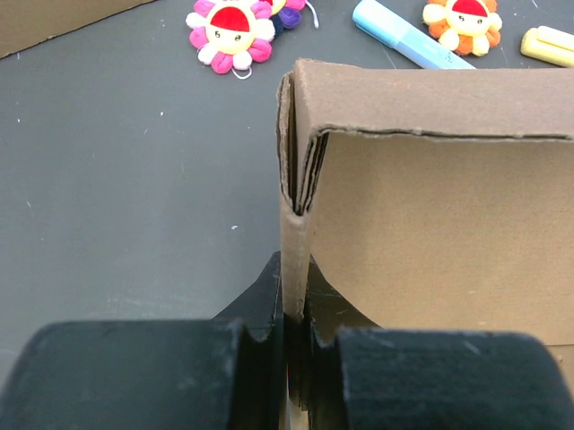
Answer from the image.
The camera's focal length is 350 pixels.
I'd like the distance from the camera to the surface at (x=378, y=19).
28.0 centimetres
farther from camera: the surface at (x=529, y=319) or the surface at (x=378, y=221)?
the surface at (x=529, y=319)
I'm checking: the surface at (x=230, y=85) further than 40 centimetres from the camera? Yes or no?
no
